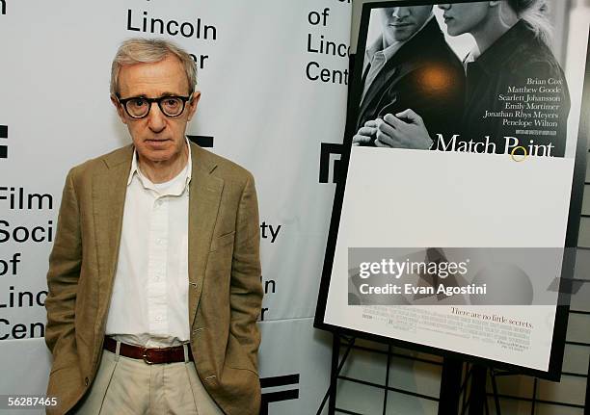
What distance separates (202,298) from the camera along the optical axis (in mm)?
1772

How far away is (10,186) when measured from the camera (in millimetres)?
1971

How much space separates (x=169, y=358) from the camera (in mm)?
1764

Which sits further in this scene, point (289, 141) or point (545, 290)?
point (289, 141)

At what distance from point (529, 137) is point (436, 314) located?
24.2 inches

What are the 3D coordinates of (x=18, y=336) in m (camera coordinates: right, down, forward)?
(-0.93, 0.44, 2.04)

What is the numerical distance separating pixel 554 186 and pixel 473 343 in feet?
1.72

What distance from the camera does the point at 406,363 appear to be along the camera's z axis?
8.55ft

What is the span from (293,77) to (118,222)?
0.97m

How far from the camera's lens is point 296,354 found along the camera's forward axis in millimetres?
2500

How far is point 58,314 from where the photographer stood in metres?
1.83

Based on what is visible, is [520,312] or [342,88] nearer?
[520,312]

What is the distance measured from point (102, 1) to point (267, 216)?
97cm

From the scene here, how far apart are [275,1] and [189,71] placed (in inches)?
27.2

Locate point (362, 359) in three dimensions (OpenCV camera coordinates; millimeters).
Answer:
(301, 674, 2670)

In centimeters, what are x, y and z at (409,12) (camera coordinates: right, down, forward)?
(39, -67, 207)

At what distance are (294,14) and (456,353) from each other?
1.38m

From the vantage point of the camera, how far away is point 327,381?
8.47 feet

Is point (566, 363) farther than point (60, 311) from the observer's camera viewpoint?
Yes

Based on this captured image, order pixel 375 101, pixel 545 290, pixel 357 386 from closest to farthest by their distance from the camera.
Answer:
pixel 545 290
pixel 375 101
pixel 357 386

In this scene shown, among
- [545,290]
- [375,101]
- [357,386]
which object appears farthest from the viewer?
[357,386]

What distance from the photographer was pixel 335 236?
2156mm

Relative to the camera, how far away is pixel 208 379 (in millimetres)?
1789
